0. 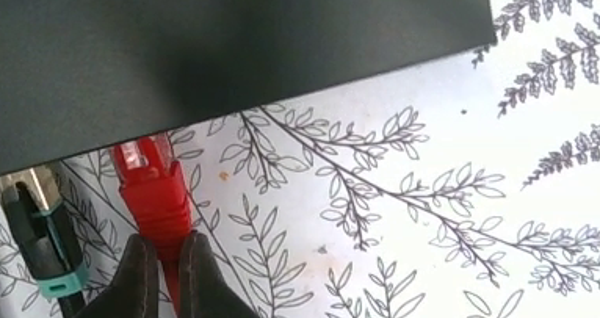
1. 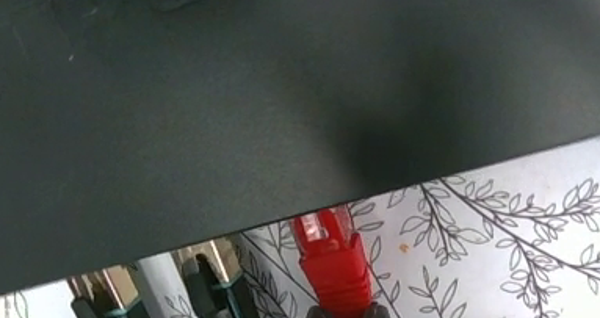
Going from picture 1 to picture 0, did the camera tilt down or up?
down
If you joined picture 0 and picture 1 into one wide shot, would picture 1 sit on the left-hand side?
yes
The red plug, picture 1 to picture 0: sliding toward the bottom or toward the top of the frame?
toward the top
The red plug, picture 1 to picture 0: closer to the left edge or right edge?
left edge
